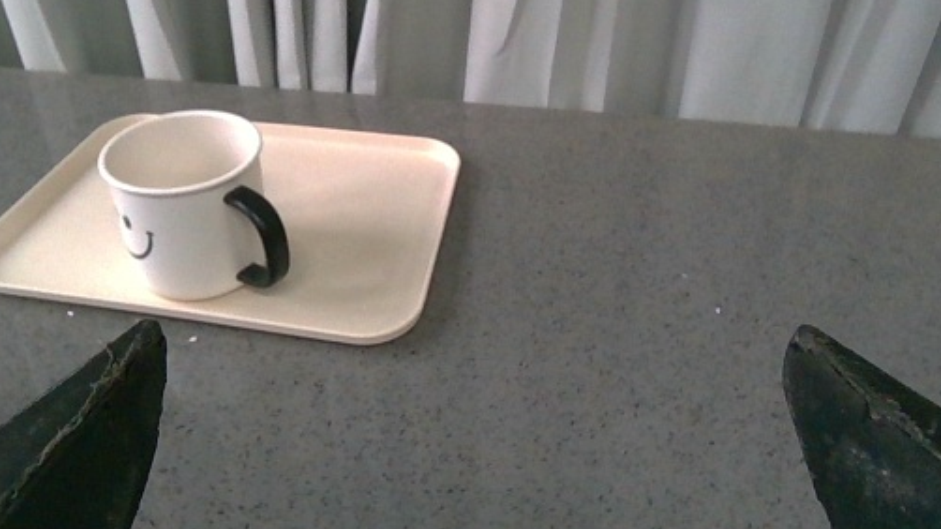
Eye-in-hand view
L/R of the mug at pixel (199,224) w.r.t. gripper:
Left.
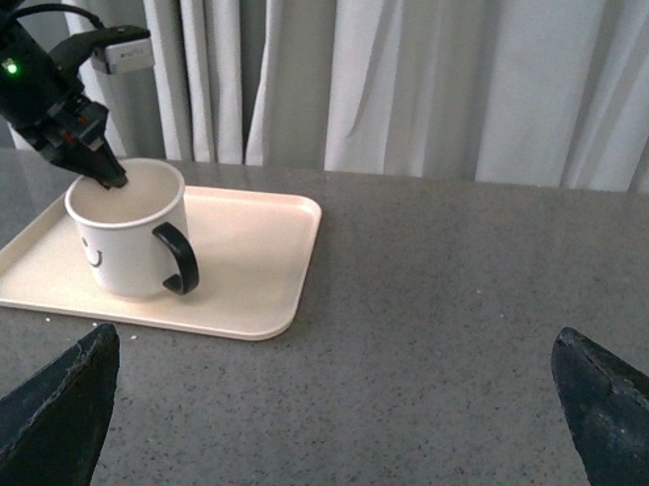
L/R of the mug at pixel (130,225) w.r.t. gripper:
Left.
